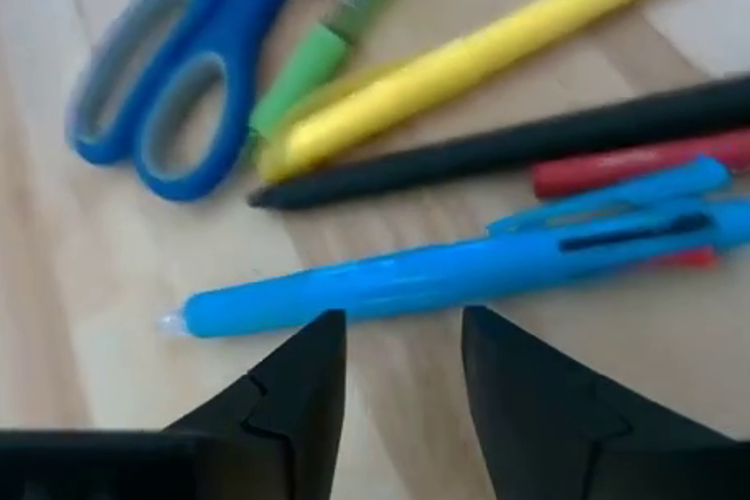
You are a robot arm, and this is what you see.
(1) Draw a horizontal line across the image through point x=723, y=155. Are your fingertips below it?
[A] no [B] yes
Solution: [B]
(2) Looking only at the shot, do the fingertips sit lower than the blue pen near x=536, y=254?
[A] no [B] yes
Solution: [B]
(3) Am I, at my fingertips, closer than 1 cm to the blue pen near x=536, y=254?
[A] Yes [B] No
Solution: [B]
